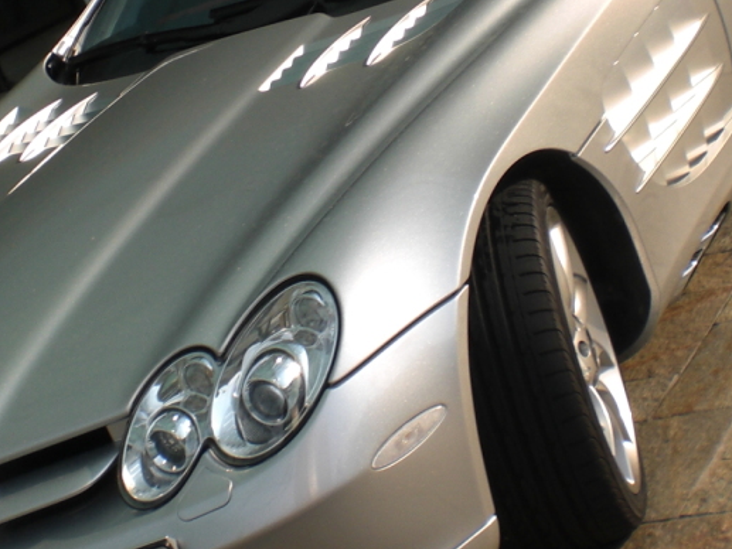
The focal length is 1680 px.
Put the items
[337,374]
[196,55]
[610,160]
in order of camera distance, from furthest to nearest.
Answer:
1. [196,55]
2. [610,160]
3. [337,374]

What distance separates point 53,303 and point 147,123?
0.64 metres

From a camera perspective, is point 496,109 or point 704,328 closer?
point 496,109

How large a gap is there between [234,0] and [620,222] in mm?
1173

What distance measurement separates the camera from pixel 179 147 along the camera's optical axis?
317cm

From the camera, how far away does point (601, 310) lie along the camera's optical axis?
313 cm

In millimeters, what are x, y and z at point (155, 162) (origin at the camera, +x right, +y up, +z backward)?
(-395, 212, -3158)

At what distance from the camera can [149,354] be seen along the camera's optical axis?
2.59 meters

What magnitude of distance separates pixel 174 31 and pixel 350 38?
2.09 ft

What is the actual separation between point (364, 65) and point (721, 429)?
0.96 meters

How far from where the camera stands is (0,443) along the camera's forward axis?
2.62 metres

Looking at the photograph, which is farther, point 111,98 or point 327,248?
point 111,98

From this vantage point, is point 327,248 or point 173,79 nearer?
point 327,248

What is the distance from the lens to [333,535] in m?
2.47

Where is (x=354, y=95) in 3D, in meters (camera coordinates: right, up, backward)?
(-0.02, 0.33, -3.06)

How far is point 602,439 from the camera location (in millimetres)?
2765

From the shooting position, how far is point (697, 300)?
3.71m

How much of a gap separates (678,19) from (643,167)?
391 mm

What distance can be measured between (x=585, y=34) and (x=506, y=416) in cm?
79

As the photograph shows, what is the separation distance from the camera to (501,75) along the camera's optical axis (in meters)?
2.94

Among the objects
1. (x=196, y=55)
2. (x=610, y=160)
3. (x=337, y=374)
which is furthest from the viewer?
(x=196, y=55)

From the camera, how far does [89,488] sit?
2.53 m

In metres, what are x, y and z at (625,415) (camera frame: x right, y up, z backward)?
(0.46, -0.25, -2.97)
